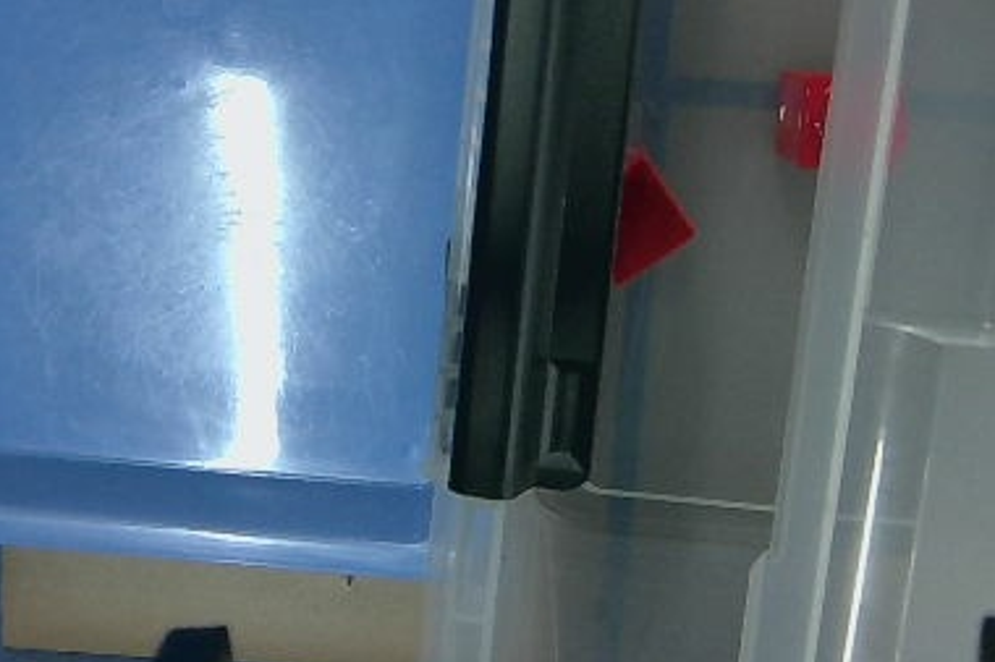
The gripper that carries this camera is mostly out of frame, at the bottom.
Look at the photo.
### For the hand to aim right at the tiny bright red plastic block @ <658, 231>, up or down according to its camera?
Up

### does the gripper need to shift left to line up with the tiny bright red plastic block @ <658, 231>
No

